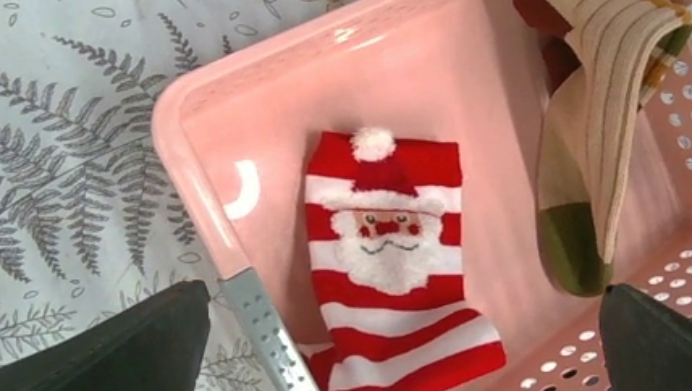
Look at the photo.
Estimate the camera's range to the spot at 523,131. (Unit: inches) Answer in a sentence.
Along the camera's viewing axis, the spot at 523,131 is 14.9 in out.
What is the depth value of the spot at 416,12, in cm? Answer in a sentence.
In this image, the depth of the spot at 416,12 is roughly 35.1 cm.
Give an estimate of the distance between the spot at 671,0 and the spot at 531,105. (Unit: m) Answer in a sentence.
The distance of the spot at 671,0 from the spot at 531,105 is about 0.095 m.
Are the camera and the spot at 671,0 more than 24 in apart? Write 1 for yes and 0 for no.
0
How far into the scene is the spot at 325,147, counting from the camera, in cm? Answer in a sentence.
The z-distance from the camera to the spot at 325,147 is 31.9 cm.
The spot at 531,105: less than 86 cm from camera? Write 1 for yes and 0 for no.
1
